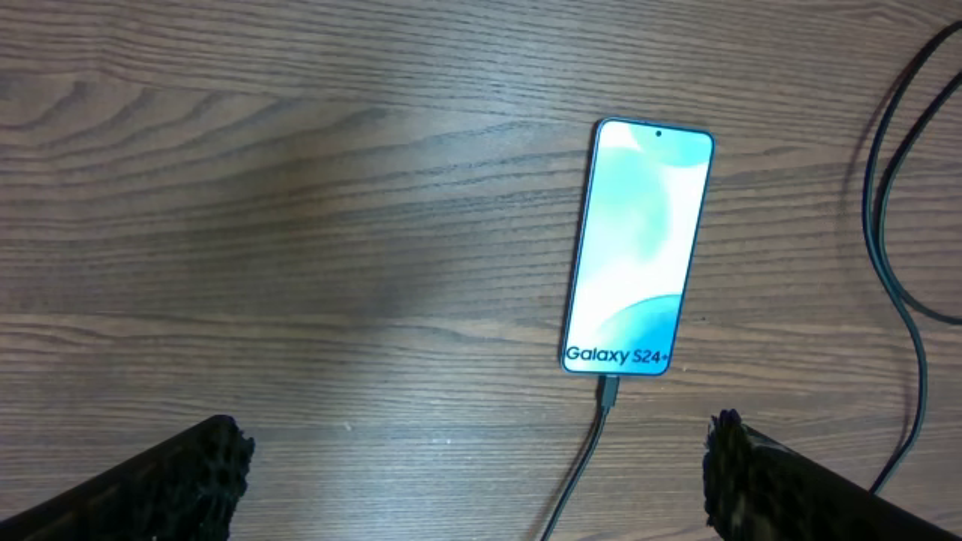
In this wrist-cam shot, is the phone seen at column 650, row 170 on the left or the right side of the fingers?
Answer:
right
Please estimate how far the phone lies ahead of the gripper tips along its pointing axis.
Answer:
216 millimetres
